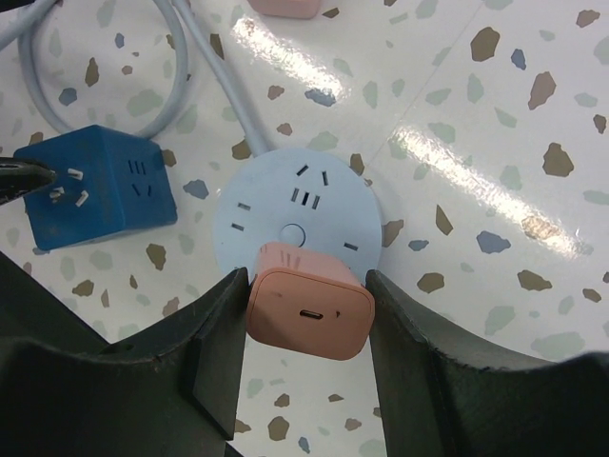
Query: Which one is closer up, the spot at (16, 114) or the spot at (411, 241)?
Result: the spot at (411, 241)
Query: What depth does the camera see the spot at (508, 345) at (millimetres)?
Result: 222 mm
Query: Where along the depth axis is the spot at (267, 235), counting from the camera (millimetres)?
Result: 216 mm
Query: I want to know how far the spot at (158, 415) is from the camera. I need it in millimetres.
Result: 61 mm
